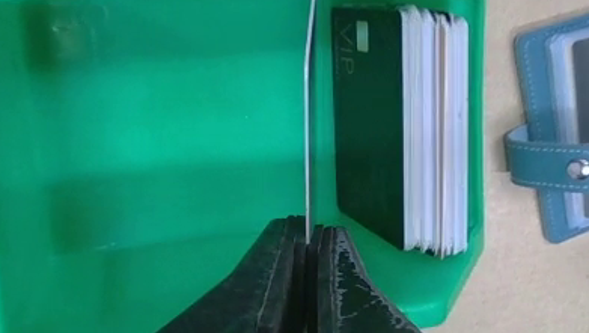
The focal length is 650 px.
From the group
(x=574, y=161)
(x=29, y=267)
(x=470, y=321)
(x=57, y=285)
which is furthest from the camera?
(x=470, y=321)

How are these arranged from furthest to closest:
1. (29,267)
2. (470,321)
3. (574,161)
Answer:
(470,321) → (574,161) → (29,267)

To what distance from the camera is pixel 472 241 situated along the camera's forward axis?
243 millimetres

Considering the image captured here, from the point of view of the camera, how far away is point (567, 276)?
315 millimetres

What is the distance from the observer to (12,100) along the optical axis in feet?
0.721

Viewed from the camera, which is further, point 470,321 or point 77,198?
point 470,321

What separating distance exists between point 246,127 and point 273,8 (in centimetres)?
4.9

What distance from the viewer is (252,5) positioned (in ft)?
0.826

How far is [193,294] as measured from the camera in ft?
0.767

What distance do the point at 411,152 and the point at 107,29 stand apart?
0.121 metres

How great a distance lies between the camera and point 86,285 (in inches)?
9.56

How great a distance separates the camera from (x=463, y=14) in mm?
221

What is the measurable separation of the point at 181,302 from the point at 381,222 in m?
0.076

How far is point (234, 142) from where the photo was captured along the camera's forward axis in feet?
0.869

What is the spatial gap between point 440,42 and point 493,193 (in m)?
0.107

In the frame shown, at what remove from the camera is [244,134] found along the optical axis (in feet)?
0.869

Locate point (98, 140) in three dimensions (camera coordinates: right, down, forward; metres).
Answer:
(-0.074, -0.010, 0.253)

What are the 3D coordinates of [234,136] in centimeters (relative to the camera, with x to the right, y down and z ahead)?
(-2.4, -1.2, 26.4)

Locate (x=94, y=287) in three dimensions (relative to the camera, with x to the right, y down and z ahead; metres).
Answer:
(-0.071, 0.043, 0.241)

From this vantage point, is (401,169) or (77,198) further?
(77,198)

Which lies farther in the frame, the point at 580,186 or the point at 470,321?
the point at 470,321

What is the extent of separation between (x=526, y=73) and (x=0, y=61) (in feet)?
0.676

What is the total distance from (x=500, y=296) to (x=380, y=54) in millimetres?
151
